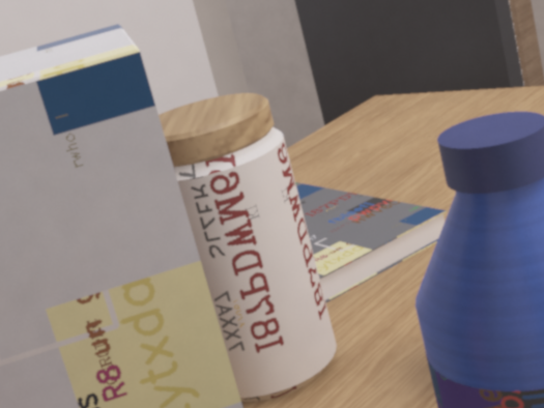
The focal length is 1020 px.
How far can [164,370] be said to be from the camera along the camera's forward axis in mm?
294

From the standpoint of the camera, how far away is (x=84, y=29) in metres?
1.021

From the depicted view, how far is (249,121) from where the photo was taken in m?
0.459

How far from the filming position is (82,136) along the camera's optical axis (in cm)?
27.1

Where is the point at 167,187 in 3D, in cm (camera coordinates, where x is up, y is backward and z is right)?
(0.4, -28.0, -2.9)

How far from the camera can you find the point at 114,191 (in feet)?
0.909

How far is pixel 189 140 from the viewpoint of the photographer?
45.1 cm

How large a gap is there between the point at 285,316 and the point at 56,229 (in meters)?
0.219

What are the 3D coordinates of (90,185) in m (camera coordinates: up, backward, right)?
(0.005, -0.275, -0.049)

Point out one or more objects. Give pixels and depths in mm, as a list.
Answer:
- jar (251,241): 466 mm
- bottle (533,325): 266 mm

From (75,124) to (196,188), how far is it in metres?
0.187

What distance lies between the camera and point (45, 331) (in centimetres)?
28.3

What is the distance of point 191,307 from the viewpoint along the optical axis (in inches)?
11.44
